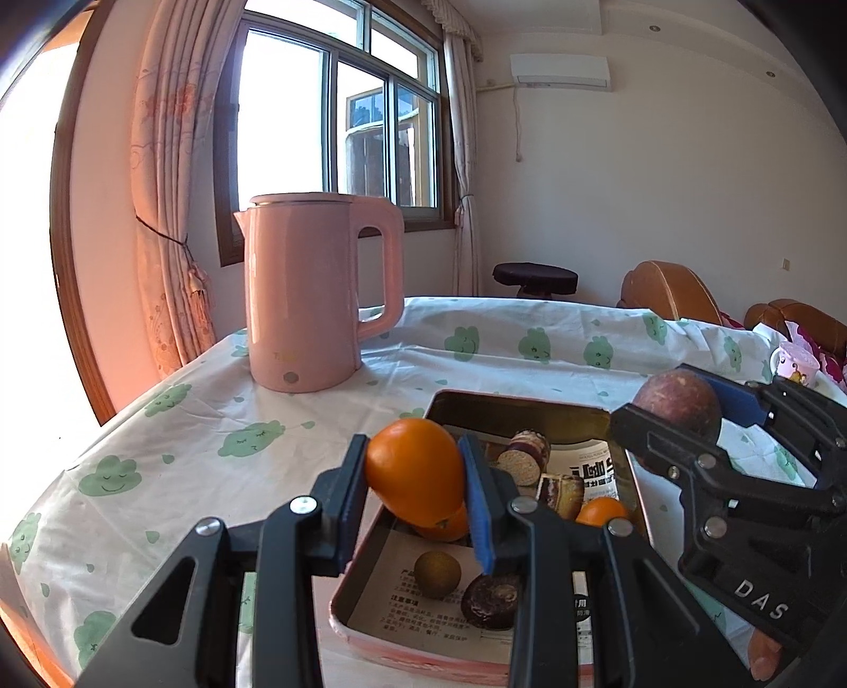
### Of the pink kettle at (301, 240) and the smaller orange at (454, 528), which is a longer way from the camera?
pink kettle

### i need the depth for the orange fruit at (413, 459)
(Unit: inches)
4

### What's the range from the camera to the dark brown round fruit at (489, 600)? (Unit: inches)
5

